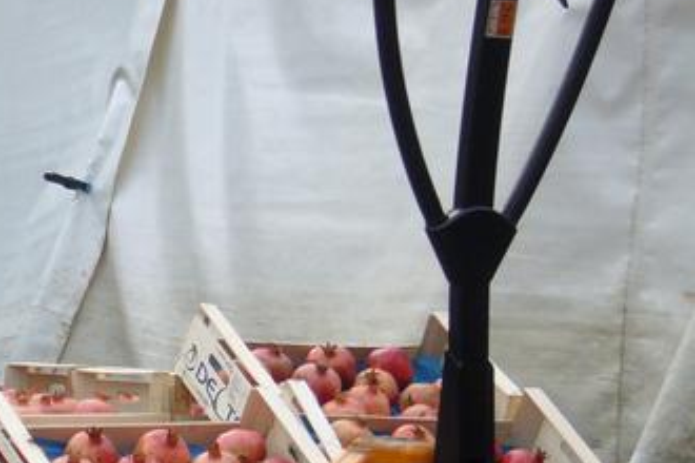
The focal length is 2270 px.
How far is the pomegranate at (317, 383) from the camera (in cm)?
605.5
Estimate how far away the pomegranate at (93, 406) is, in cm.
598.0
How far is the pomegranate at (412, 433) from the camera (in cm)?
520.1
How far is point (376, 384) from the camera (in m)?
6.016
